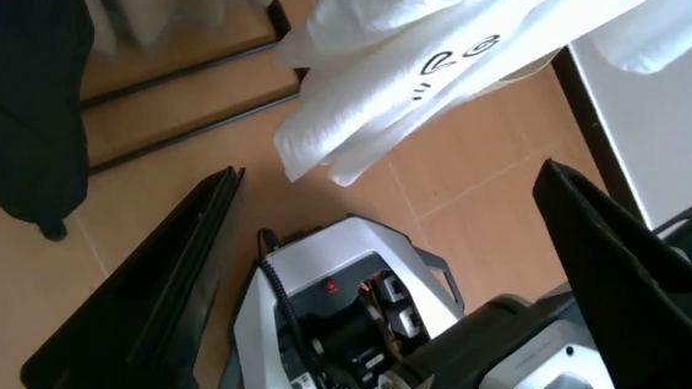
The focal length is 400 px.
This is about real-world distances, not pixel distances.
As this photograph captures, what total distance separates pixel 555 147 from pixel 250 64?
1.097 m

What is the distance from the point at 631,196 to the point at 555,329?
4.485ft

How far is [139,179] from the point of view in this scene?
105.3 centimetres

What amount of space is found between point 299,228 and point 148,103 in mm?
524

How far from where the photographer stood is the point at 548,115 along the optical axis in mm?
1441

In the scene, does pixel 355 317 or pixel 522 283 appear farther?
pixel 522 283

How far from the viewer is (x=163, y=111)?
1.086m

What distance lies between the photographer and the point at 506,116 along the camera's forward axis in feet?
4.585

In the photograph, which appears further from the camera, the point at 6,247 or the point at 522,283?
the point at 522,283

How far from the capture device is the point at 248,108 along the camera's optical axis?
1.150m

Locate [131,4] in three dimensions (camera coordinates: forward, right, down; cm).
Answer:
(88.5, -46.8, -41.8)

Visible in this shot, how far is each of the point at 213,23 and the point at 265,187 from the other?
47.4 centimetres

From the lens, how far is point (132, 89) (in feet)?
3.525

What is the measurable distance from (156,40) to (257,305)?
2.484ft

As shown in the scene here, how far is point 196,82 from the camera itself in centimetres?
112.0

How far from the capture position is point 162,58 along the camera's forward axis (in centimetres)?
109.6

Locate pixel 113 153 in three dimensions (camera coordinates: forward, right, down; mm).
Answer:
(1042, -596, -106)

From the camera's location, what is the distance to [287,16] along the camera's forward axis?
1.217 meters

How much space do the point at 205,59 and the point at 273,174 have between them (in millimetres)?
374

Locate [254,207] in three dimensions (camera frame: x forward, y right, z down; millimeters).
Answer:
(1124, -254, 35)

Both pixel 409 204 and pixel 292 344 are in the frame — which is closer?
pixel 292 344
